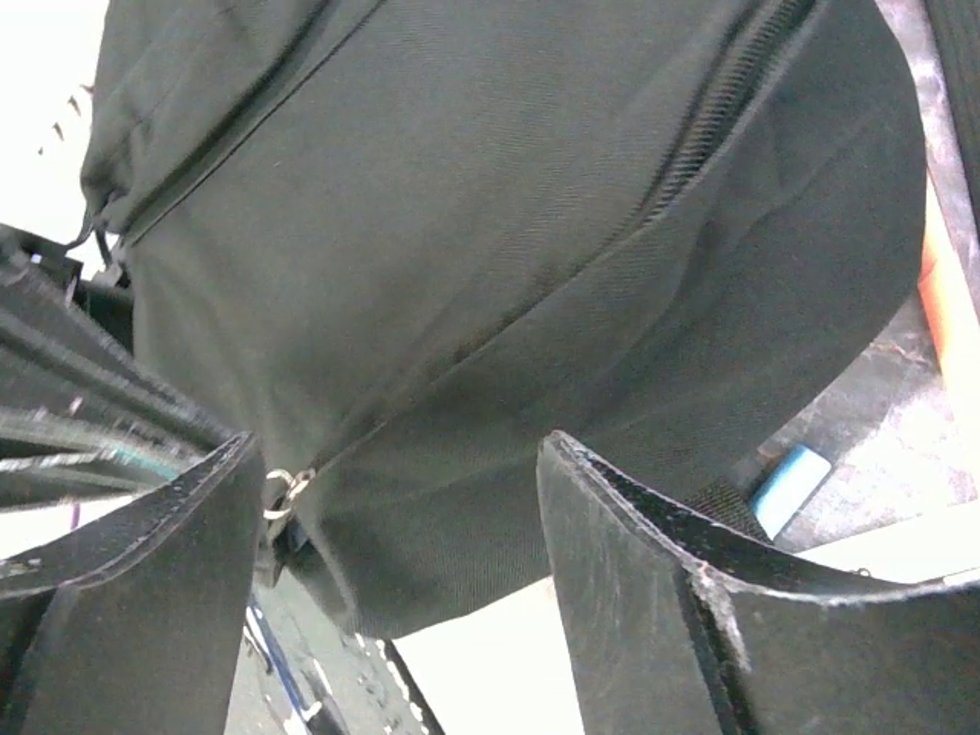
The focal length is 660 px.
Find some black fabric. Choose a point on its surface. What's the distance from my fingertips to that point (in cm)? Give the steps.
Where the fingertips would meet: pixel (401, 444), depth ≈ 15.0 cm
Black fabric: pixel (472, 253), depth ≈ 18.6 cm
Forward = object depth - fingertip depth = 18.6 - 15.0 = 3.6 cm
Right of the fingertips ≈ 2.0 cm
Down from the fingertips ≈ -4.9 cm
Total distance = √(forward² + right² + down²) = √(3.6² + 2.0² + (-4.9)²) = 6.4 cm
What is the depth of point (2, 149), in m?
0.601
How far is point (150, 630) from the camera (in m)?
0.082
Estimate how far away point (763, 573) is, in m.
0.071
